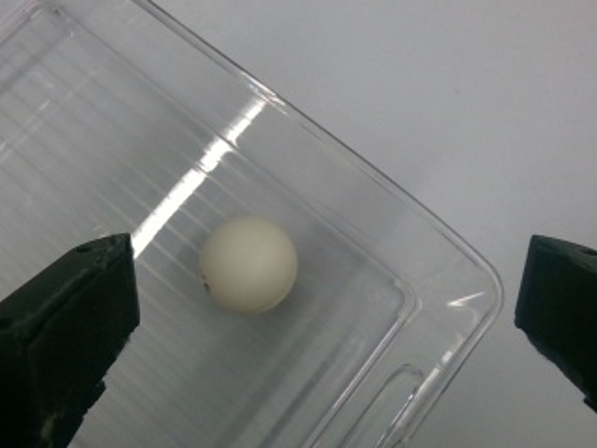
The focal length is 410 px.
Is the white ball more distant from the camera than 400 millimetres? No
